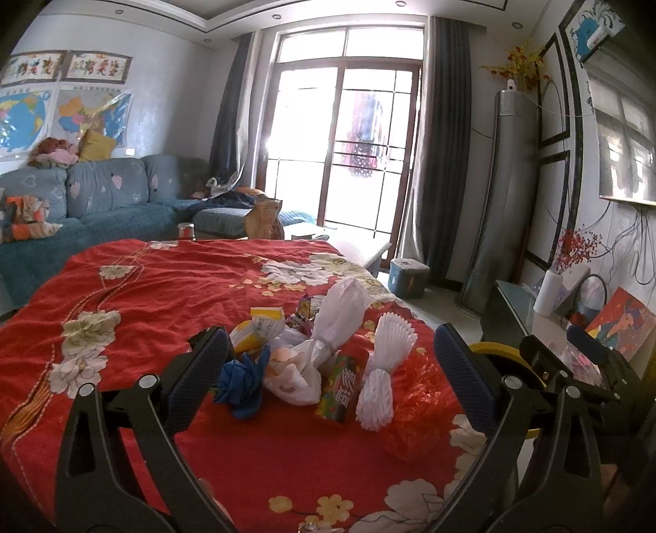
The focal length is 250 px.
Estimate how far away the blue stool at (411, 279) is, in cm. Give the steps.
Real size ~ 30.6 cm
Edge pixels: (388, 276), (427, 281)
Size in pixels = sqrt((427 - 388)**2 + (281 - 276)**2) = 39 px
Depth = focal length * real size / size in pixels = 250 * 30.6 / 39 = 196.2 cm
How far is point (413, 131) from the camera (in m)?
2.070
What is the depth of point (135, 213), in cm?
155.3
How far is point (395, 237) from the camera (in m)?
2.393
